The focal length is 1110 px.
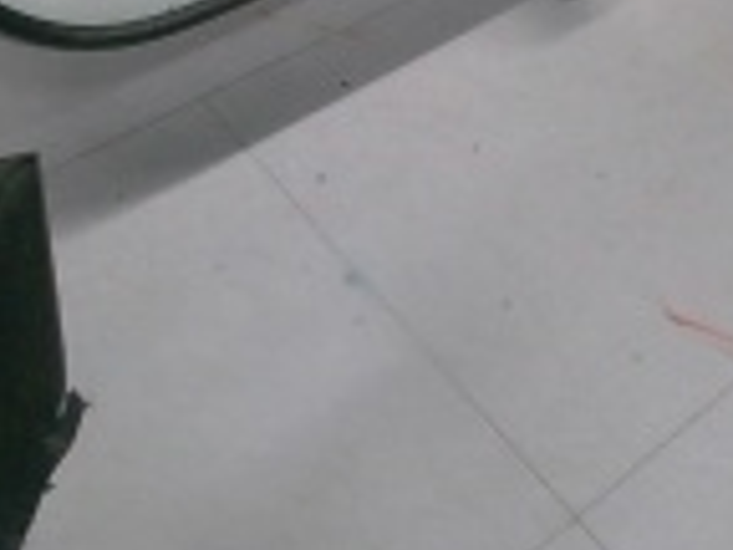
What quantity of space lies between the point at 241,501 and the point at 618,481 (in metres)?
0.056

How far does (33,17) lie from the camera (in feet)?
0.490

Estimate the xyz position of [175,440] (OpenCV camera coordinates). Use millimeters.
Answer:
(-27, 24, 156)

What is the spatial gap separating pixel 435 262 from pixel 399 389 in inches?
0.96

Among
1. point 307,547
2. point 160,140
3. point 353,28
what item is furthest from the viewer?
point 353,28

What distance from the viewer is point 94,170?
178 mm

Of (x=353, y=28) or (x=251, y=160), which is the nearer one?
(x=251, y=160)

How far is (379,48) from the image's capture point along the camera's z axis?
0.665ft

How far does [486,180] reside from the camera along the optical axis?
190 mm

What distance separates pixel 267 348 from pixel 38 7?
57mm

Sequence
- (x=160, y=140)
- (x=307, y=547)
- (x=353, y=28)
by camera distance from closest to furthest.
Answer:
1. (x=307, y=547)
2. (x=160, y=140)
3. (x=353, y=28)

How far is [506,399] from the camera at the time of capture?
0.550 ft

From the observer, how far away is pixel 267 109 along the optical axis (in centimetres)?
19.0

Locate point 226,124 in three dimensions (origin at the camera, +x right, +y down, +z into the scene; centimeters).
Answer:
(-2.4, -2.5, 18.7)

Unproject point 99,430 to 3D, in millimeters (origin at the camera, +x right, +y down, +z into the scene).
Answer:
(-38, 22, 155)

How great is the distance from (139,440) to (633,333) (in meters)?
0.080

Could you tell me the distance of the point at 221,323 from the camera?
0.167m

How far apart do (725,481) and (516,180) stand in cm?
6.1

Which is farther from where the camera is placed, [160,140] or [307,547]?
[160,140]

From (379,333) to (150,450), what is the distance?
0.129ft

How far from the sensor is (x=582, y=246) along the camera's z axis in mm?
186

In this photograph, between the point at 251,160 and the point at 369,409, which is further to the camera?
the point at 251,160

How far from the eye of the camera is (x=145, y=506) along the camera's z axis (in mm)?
150
